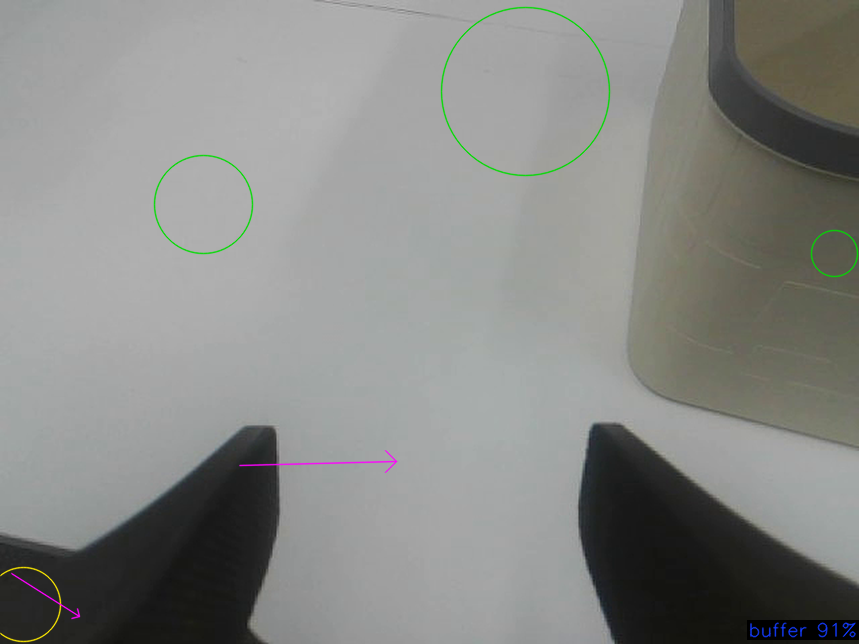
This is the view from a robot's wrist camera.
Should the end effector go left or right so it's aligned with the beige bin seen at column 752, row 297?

right

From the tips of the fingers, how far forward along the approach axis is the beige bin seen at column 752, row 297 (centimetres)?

19.4 centimeters

